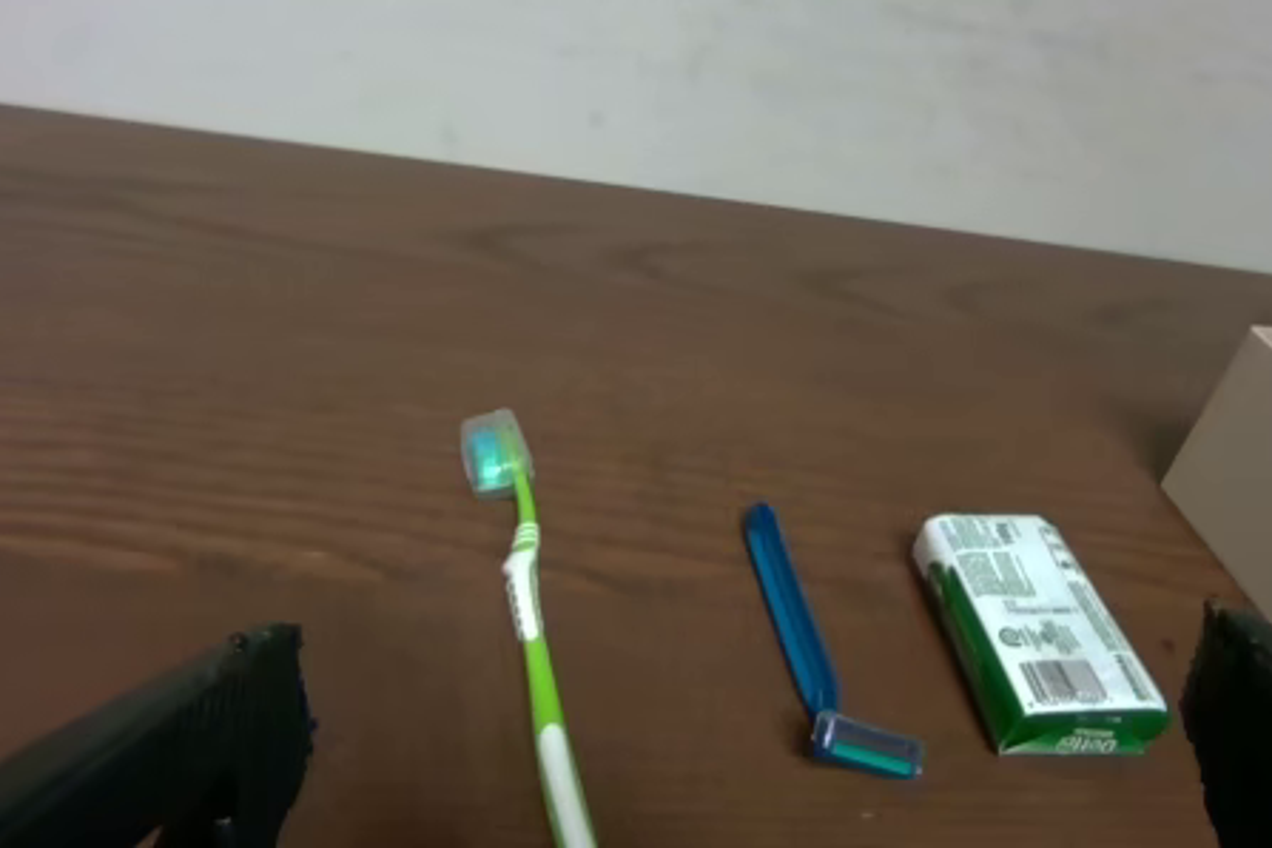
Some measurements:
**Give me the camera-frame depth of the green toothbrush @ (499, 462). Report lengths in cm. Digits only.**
34.5

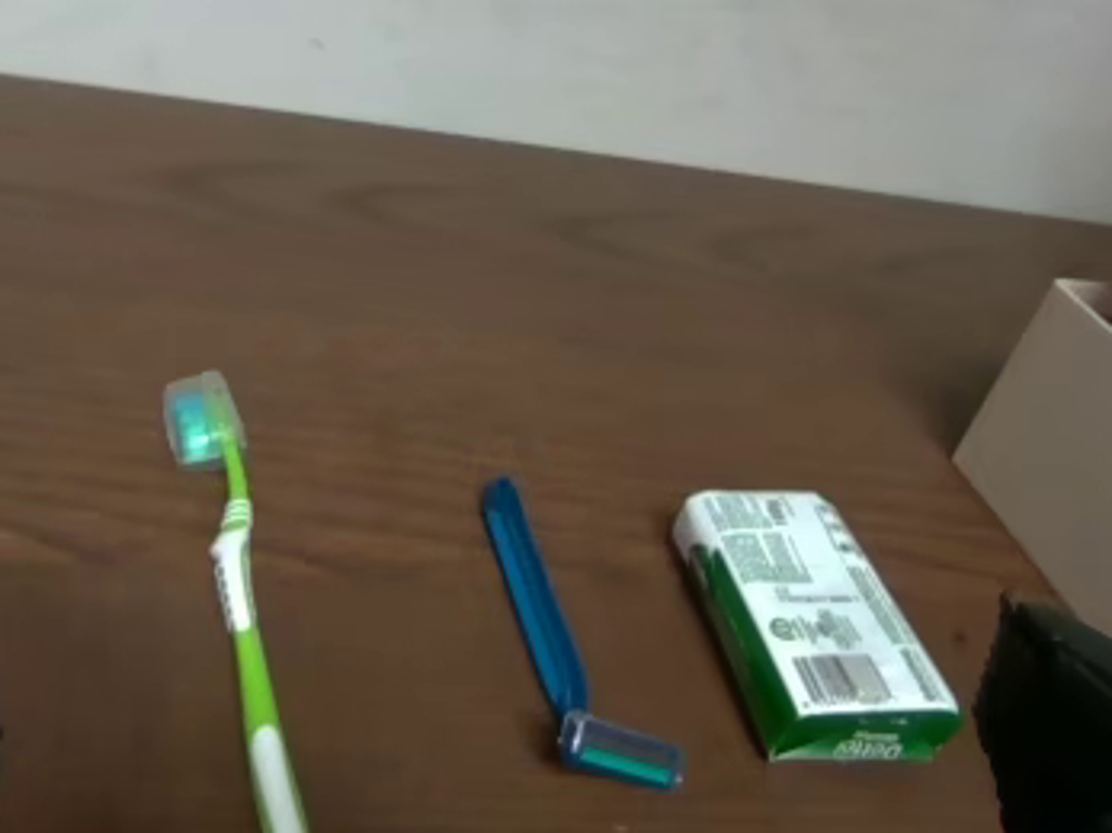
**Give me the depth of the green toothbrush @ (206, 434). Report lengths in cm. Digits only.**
34.5

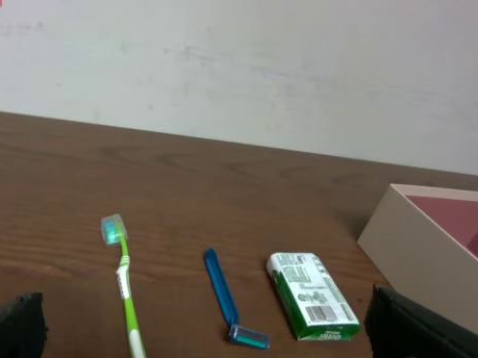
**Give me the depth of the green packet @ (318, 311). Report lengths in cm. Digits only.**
29.0

